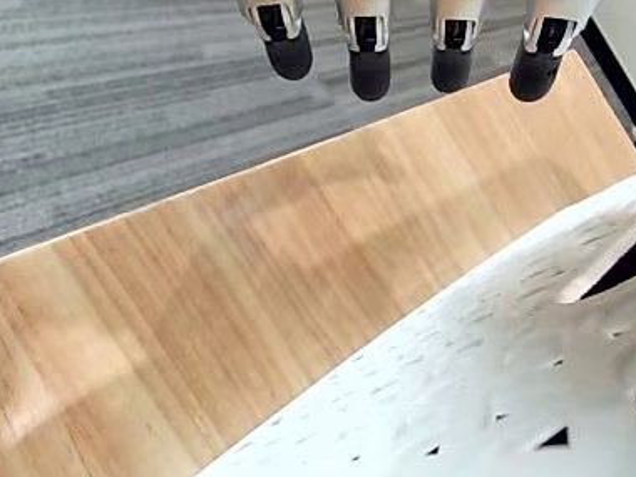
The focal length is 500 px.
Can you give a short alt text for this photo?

Robot fingers above a wooden surface beside a white object

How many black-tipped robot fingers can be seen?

Four

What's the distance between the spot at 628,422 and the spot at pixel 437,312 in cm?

Around 15.5 cm, point to point.

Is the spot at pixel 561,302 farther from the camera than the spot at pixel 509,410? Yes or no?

Yes.

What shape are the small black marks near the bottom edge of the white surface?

Roughly triangular

